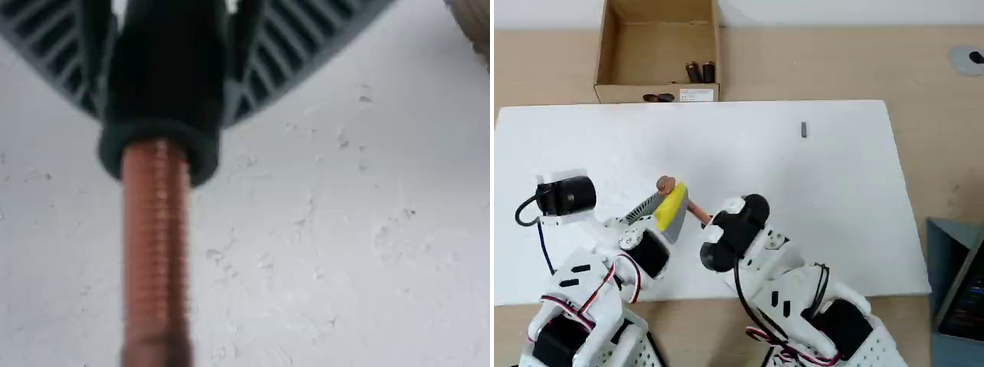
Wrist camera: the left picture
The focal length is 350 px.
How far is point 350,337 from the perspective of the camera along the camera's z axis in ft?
0.690

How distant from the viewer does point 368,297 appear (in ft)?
0.726

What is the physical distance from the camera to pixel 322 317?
217mm

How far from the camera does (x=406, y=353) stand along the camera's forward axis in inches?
8.01

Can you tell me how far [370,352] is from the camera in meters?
0.205

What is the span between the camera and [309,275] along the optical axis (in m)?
0.232

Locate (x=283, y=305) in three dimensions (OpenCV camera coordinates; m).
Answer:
(0.028, 0.081, 0.223)

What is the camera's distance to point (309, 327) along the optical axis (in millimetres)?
215

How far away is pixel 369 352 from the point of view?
20.5 centimetres

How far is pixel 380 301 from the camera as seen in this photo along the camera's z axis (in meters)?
0.220
